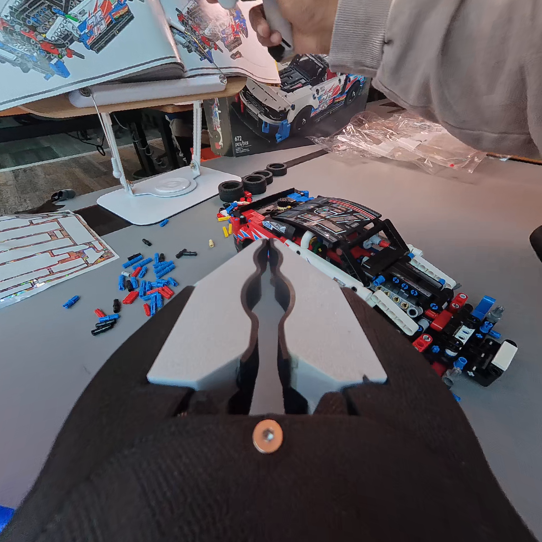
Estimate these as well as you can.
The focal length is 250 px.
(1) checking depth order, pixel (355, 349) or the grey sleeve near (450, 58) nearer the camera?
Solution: pixel (355, 349)
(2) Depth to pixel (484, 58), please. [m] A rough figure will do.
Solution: 0.25m
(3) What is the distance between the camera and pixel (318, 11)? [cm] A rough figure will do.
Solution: 27cm
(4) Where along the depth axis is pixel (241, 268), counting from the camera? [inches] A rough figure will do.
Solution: 4in
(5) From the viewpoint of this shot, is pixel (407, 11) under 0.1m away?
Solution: nope
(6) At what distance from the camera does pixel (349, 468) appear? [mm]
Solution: 47mm
